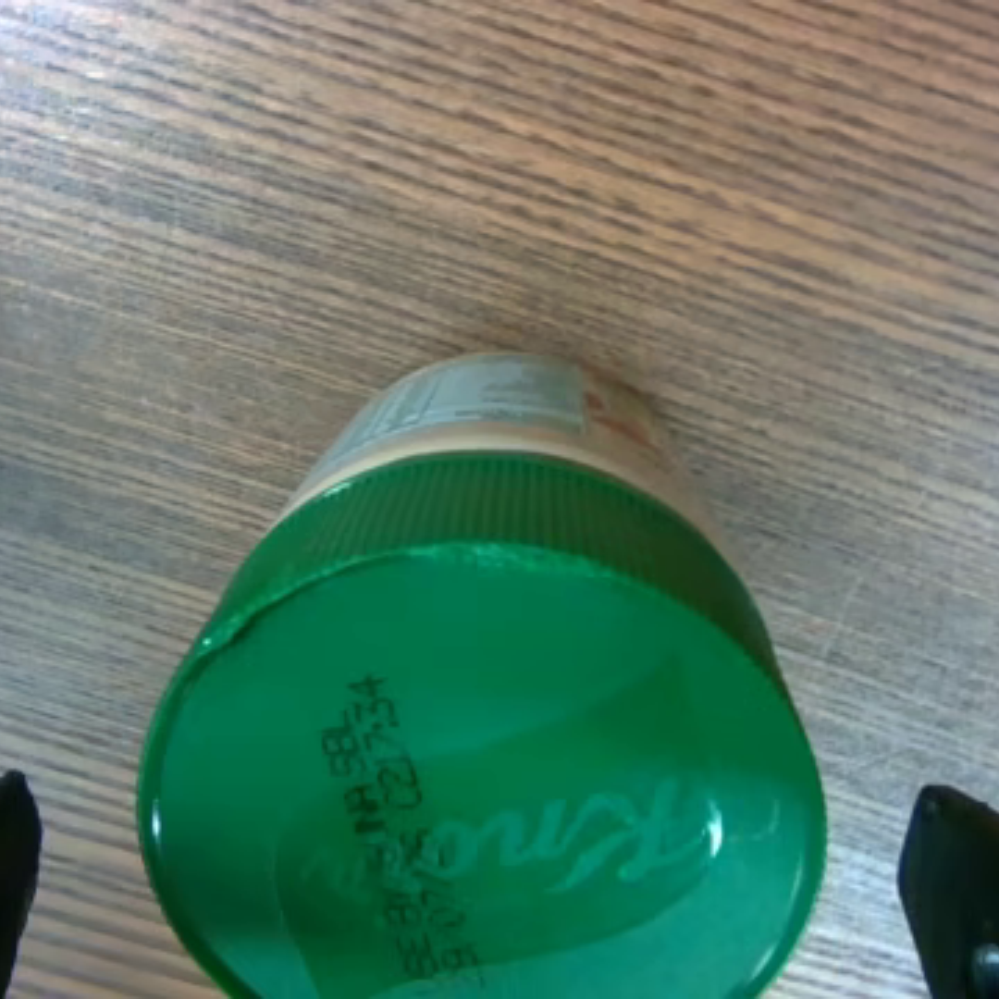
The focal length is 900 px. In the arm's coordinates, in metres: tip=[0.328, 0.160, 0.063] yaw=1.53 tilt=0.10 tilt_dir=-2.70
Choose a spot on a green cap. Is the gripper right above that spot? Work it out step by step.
Green cap: at (481, 792)
Spot straight below the gripper: (466, 827)
Offset right in the image ≈ 0.002 m
Offset up in the image ≈ 0.014 m
Image right, in the arm's axes = (cos(yaw), sin(yaw)) = (cos(1.53), sin(1.53)) = (0.041, 0.999)
Image up, in the arm's axes = (-sin(yaw), cos(yaw)) = (-0.999, 0.041)
Move = offset right * image right + offset up * image up = 0.002 * (0.041, 0.999) + 0.014 * (-0.999, 0.041) = (-0.014, 0.003) m
New position = tip + move = (0.328, 0.160) + (-0.014, 0.003) = (0.314, 0.163) m
Distance to move = sqrt((-0.014)^2 + 0.003^2) = 0.014 m
Lined up (within 0.02 m)? 0.014 < 0.02, so yes
